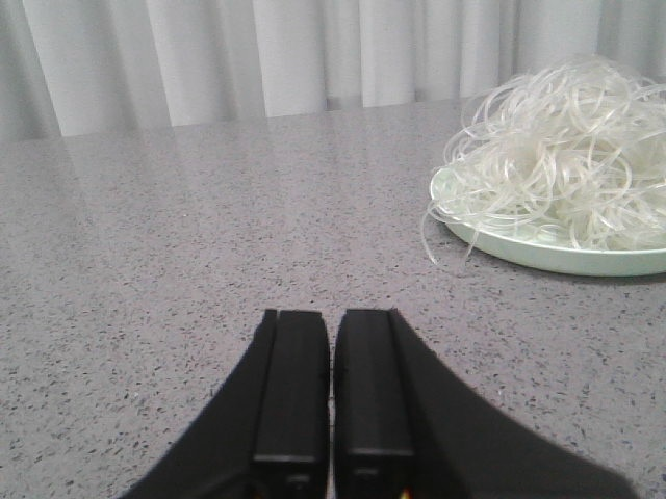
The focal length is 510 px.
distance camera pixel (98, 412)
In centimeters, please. The camera is 21.5 cm from pixel (98, 412).
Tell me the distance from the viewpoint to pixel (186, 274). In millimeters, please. 315 mm.
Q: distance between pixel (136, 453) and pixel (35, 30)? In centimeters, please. Best guess: 62.7 cm.
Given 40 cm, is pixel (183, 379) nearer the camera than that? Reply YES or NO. YES.
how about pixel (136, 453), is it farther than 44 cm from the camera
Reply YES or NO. NO.
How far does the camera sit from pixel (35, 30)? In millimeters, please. Looks like 638 mm.
